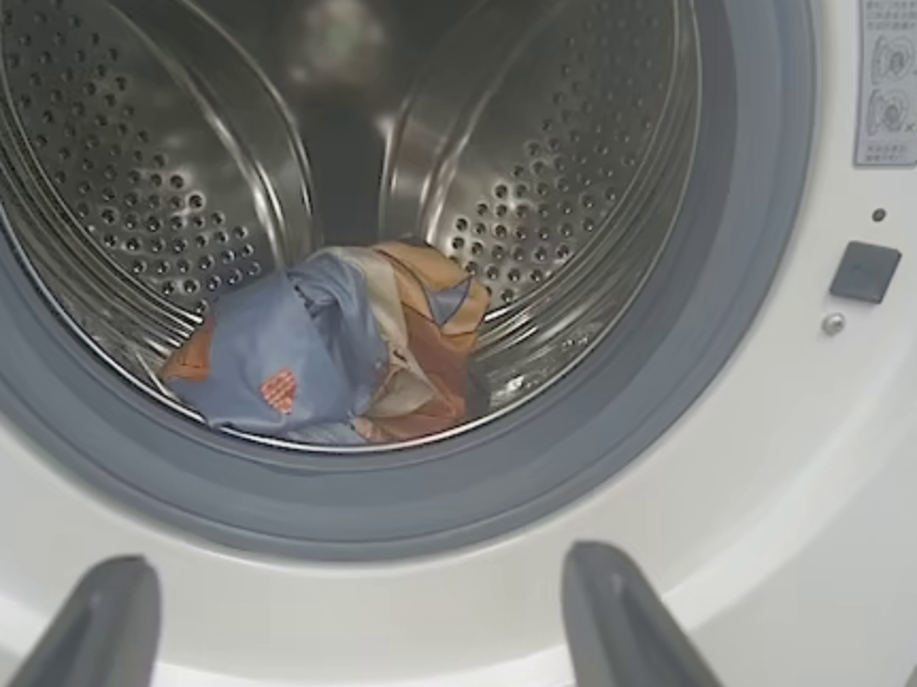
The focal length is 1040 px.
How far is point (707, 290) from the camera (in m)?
0.40
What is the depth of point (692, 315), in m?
0.40
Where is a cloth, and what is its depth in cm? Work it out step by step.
Pixel: (318, 358)
Edges: (172, 359), (475, 336)
Size in pixels = sqrt((475 - 172)^2 + (359 - 336)^2) = 304 px
Physical size ≈ 15.7 cm
Distance = focal length * physical size / size in pixels = 1040 * 15.7 / 304 = 53.7 cm
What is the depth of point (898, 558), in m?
0.44
